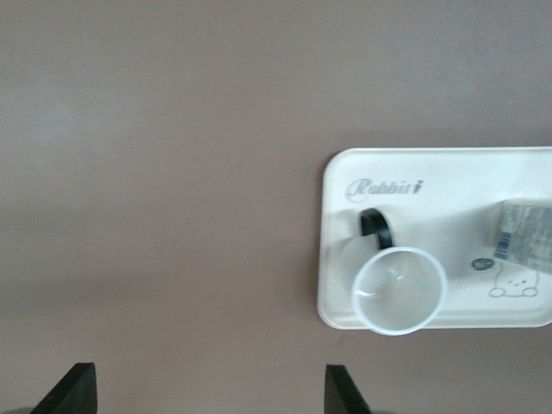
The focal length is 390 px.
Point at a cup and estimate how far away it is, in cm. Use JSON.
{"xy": [397, 284], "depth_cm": 47.0}
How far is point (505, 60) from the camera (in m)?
0.414
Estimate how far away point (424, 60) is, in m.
0.414
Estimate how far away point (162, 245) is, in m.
0.464
